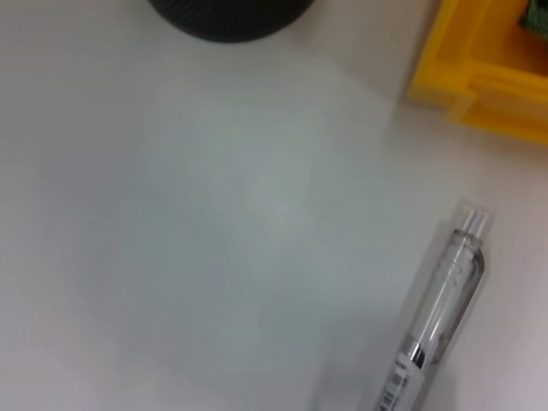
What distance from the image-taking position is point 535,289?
0.194 meters

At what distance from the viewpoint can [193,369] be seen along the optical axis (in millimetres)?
202

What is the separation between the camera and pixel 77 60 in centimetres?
20.9

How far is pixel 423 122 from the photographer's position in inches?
7.80

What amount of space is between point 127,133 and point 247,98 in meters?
0.050

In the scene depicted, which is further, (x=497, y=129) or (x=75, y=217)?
(x=75, y=217)

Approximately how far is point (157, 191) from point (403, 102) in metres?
0.101

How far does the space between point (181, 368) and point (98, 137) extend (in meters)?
0.097

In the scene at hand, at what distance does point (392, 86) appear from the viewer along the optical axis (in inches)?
7.85

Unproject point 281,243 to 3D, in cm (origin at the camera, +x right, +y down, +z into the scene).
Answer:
(0.1, 1.4, 20.1)

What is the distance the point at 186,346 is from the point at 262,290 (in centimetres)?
3.7

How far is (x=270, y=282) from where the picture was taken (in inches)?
7.90

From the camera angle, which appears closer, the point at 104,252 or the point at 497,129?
the point at 497,129

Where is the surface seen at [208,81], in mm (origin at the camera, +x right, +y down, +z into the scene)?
(-28, -49, 204)

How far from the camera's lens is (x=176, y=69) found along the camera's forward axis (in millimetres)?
206

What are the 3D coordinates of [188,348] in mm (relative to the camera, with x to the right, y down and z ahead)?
(-35, 55, 202)

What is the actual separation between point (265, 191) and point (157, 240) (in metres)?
0.046

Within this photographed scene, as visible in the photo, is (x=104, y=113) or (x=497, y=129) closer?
(x=497, y=129)

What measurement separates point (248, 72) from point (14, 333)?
13.9 centimetres

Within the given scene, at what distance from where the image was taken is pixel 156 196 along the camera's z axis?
205mm

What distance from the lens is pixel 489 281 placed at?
0.639 ft
